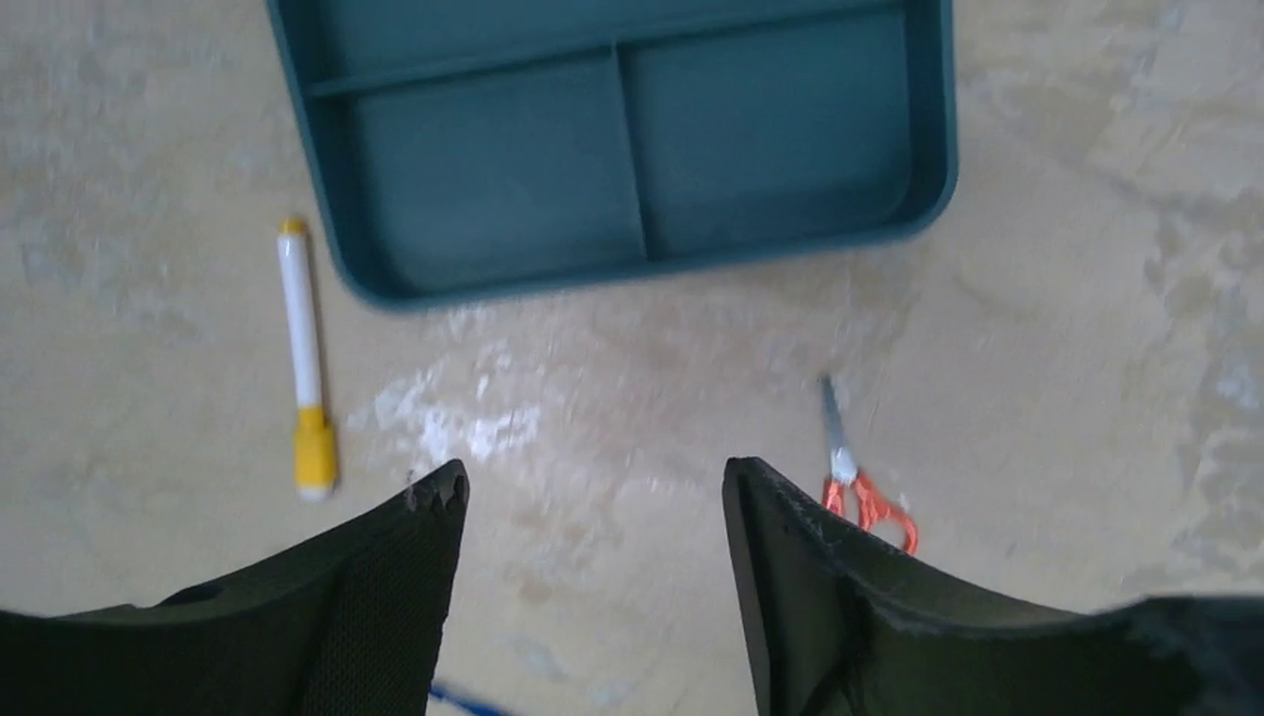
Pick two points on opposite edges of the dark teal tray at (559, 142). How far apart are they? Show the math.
Physical span: about 21.5 cm
Edge pixels: (307, 154), (956, 154)
Span in the image = 956 - 307 = 649 px
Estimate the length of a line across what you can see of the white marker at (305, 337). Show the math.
Physical span: about 11.3 cm
Edge pixels: (297, 217), (317, 500)
Span in the image = sqrt((317 - 297)^2 + (500 - 217)^2) = 284 px
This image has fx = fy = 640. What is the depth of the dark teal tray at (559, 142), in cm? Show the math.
Depth = focal length * physical span / span in the image = 640 * 21.5 / 649 = 21.2 cm
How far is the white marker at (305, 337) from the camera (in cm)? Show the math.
Depth = focal length * physical span / span in the image = 640 * 11.3 / 284 = 25.5 cm
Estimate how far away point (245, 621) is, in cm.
6.2
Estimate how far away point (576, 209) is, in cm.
24.0
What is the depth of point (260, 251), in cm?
24.7
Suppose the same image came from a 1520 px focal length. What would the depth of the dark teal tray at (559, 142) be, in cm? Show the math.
Depth = focal length * physical span / span in the image = 1520 * 21.5 / 649 = 50.4 cm
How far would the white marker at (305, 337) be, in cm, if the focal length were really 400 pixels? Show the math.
Depth = focal length * physical span / span in the image = 400 * 11.3 / 284 = 15.9 cm
